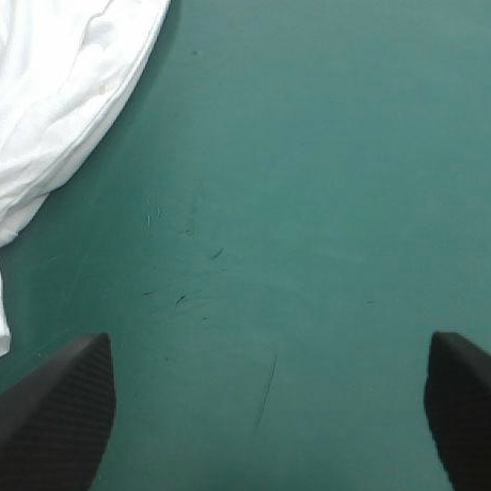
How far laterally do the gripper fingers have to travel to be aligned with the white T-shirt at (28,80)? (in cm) 15.5 centimetres to the left
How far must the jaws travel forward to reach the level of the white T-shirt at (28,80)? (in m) 0.258 metres
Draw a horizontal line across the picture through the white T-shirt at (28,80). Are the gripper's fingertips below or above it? below
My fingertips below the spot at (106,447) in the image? no
